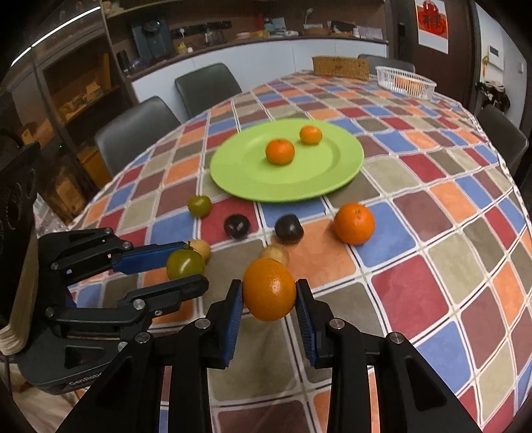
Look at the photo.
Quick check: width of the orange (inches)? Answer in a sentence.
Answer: Side to side, the width of the orange is about 1.1 inches.
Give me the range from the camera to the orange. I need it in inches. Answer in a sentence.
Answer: Looking through the camera, the orange is about 4.0 inches away.
